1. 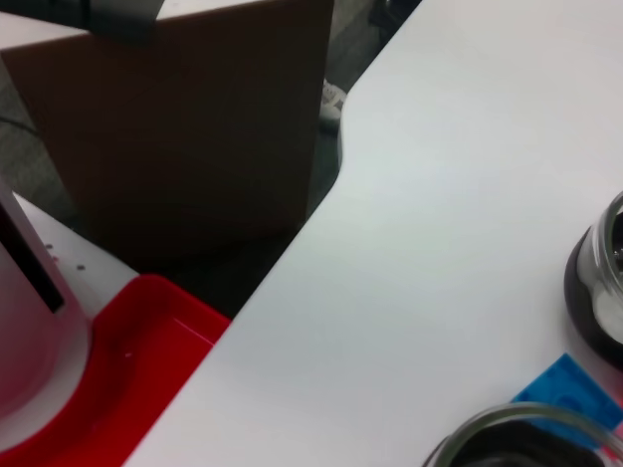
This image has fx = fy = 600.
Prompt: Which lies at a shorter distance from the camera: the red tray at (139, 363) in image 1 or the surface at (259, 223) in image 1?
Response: The red tray at (139, 363) in image 1.

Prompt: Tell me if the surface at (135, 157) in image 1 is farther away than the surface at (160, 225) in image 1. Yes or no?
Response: No.

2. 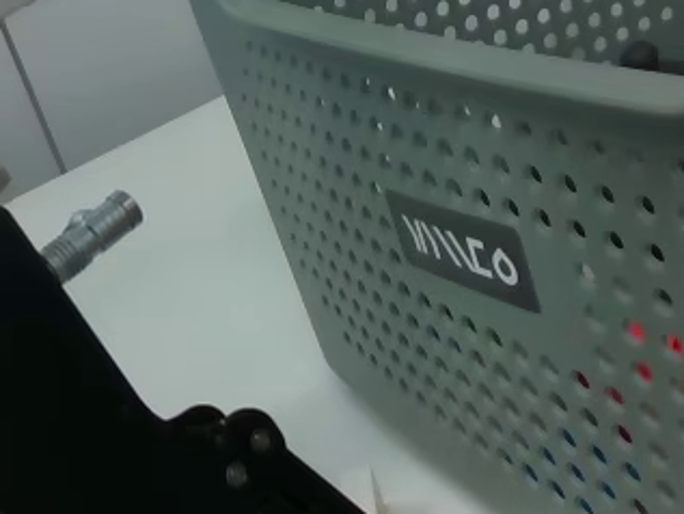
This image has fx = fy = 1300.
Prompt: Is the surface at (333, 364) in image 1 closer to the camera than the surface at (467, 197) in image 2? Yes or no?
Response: Yes.

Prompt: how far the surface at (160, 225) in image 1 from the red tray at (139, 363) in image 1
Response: 0.252 m.

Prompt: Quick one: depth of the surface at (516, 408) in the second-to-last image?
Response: 0.208 m.

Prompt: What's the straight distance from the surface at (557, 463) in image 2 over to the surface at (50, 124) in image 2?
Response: 0.562 m.

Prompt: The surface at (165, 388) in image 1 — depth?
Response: 0.669 m.

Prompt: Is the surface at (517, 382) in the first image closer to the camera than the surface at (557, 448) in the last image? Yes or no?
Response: Yes.

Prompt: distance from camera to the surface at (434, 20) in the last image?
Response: 0.484 m.

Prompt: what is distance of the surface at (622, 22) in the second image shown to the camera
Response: 0.521 m.

